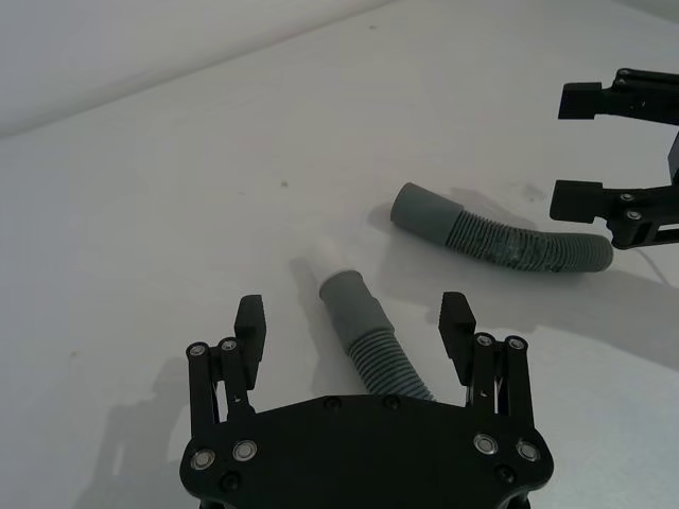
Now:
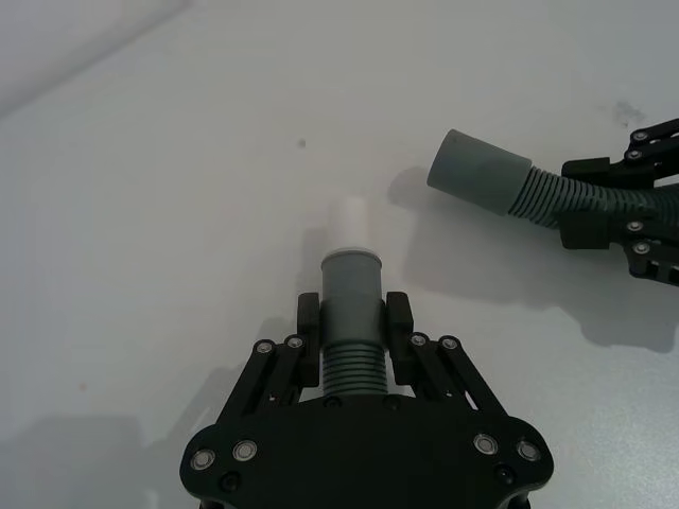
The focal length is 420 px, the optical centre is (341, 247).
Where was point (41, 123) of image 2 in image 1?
[87, 156]
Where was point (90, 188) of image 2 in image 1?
[125, 208]
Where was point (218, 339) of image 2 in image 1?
[222, 328]
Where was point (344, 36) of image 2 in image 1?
[337, 127]
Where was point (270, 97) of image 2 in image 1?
[277, 160]
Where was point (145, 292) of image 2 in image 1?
[165, 289]
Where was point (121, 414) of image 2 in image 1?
[136, 377]
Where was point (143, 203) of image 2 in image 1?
[169, 224]
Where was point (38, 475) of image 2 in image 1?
[64, 417]
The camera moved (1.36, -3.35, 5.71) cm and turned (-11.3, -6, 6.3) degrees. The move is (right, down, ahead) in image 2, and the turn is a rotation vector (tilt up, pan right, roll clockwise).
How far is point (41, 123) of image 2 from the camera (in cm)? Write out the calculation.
Match in image 1: (87, 156)
Lens distortion: small
Corrected for the turn = (87, 156) rotated by (11.3, 6, -6.3) degrees = (119, 99)
Shift in x = 119 - 41 = 78 px
Pixels from centre = 119 - 341 = -222 px
Depth = (focal length * move right - pixels from centre * move ahead) / shift = (420 * 1.36 - (-222) * 5.71) / 78 = (571.2 - (-1267.62)) / 78 = 1838.82 / 78 = 23.6 cm
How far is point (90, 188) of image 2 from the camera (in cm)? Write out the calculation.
Match in image 1: (125, 208)
Lens distortion: small
Corrected for the turn = (125, 208) rotated by (11.3, 6, -6.3) degrees = (165, 148)
Shift in x = 165 - 90 = 75 px
Pixels from centre = 165 - 341 = -176 px
Depth = (focal length * move right - pixels from centre * move ahead) / shift = (420 * 1.36 - (-176) * 5.71) / 75 = (571.2 - (-1004.96)) / 75 = 1576.16 / 75 = 21.0 cm
